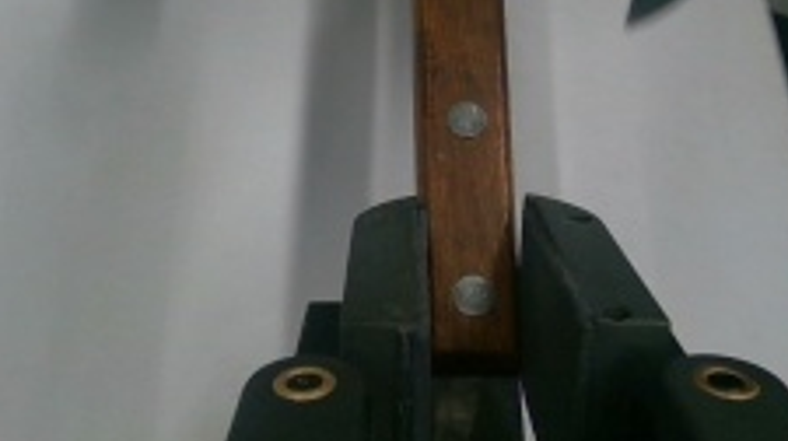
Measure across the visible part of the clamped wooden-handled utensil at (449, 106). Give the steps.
Physical size ≈ 1.2 cm
Endpoints: (418, 108), (506, 105)
Apparent size = √((506 − 418)² + (108 − 105)²) = 88 px
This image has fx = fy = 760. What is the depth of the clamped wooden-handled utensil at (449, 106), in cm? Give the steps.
Distance = focal length × physical size / apparent size = 760 × 1.2 / 88 = 10.4 cm
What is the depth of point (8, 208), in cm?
16.5
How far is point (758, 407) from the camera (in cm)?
6.5
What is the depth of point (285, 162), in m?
0.18
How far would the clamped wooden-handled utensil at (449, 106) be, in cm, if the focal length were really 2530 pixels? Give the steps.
Distance = focal length × physical size / apparent size = 2530 × 1.2 / 88 = 34.5 cm
